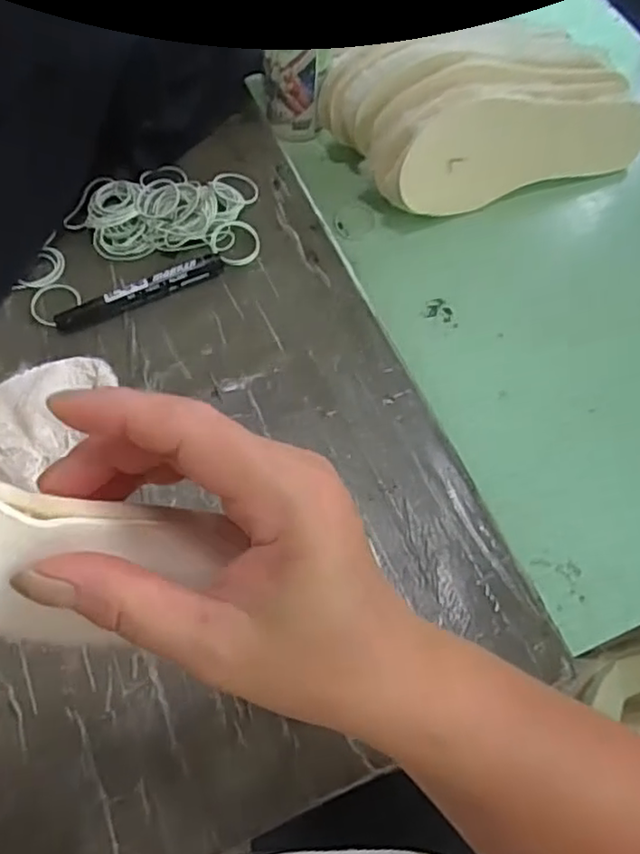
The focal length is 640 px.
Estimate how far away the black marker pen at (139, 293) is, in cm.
53.8
